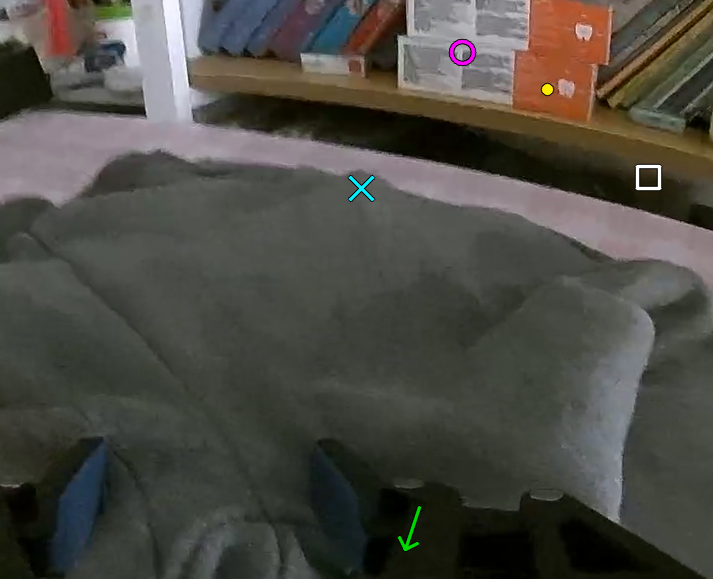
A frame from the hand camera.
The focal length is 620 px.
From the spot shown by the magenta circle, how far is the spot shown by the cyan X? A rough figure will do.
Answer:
242 mm.
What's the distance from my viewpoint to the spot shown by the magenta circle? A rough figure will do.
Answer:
423 mm.
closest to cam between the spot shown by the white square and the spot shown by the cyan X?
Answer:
The spot shown by the cyan X.
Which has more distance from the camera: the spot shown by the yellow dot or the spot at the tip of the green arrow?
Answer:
The spot shown by the yellow dot.
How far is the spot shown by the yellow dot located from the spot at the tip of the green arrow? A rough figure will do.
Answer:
396 mm.
